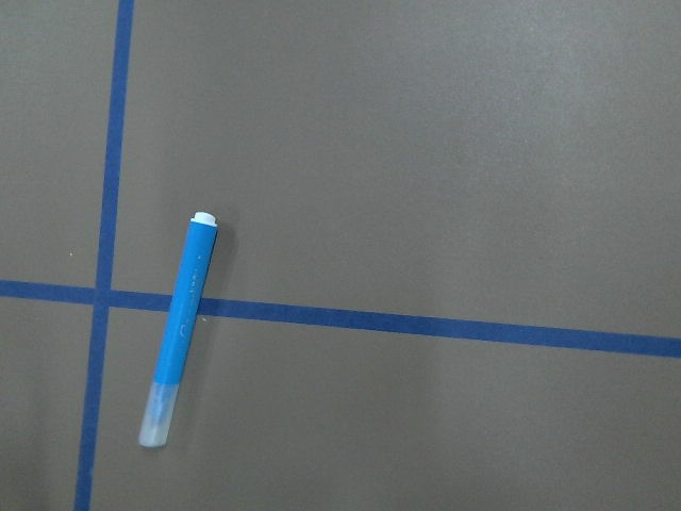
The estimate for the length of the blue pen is 13 centimeters.
